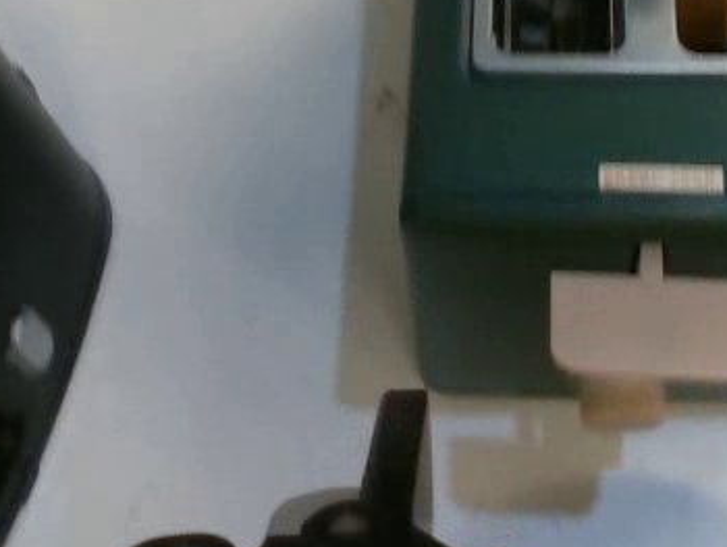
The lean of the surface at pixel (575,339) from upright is 82 deg.
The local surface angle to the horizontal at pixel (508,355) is 89 deg.
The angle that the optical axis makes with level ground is 66 deg.
